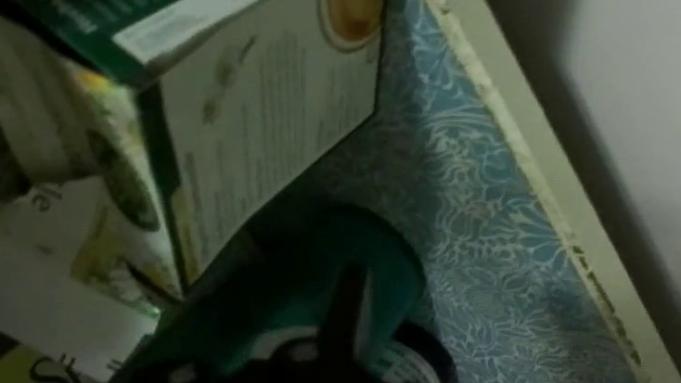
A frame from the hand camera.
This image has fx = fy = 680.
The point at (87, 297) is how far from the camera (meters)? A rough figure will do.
0.21 meters.
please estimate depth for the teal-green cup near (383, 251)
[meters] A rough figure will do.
0.31 meters.
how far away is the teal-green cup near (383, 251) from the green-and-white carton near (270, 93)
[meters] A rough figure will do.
0.13 meters.
